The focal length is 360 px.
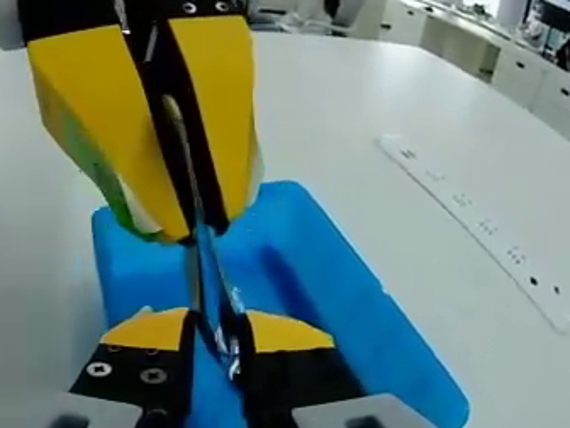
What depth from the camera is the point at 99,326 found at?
0.17m

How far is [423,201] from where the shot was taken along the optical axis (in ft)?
1.07

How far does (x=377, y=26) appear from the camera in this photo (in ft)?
10.71

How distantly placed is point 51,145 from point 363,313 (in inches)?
11.32

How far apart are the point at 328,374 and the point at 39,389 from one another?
14.6cm

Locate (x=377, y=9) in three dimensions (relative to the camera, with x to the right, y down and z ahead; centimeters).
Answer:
(101.5, -197.4, 310.2)

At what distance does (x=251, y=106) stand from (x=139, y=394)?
0.222 feet

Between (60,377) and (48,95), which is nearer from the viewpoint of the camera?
(48,95)

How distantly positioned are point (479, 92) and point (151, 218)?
2.797 ft

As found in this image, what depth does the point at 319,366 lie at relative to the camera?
0.08 m

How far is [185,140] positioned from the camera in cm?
7.3

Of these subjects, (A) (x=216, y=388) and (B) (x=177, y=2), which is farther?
(A) (x=216, y=388)

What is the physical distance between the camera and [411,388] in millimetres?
151

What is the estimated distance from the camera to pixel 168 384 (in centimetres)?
7.0

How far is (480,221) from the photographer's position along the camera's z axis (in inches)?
12.62

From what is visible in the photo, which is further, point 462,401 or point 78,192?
point 78,192

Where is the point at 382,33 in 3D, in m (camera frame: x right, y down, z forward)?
(1.089, -1.808, 3.307)

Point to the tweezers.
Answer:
(204, 270)
